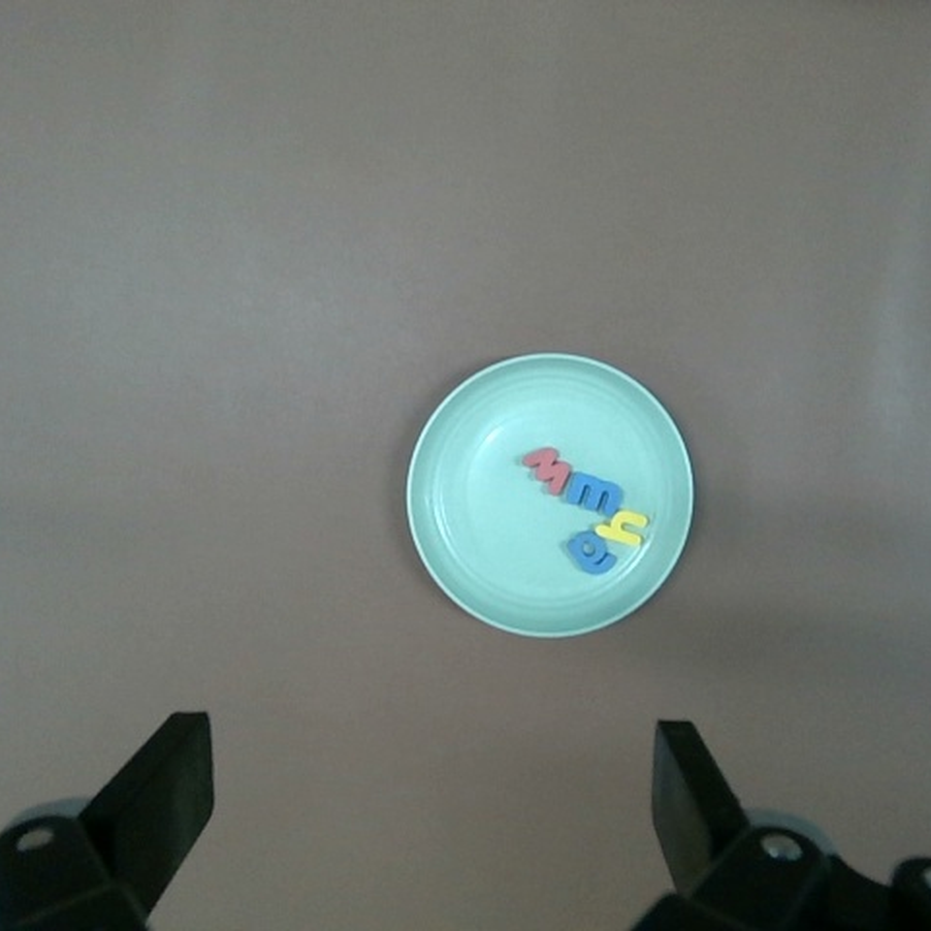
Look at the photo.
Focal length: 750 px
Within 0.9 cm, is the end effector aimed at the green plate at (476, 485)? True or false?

False

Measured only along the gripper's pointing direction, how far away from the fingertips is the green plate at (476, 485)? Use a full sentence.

Moving straight along its axis, the tool tip reaches the level of the green plate at (476, 485) after 39 cm.

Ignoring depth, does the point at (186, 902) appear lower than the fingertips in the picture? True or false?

True.

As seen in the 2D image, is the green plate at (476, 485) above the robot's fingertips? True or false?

True.

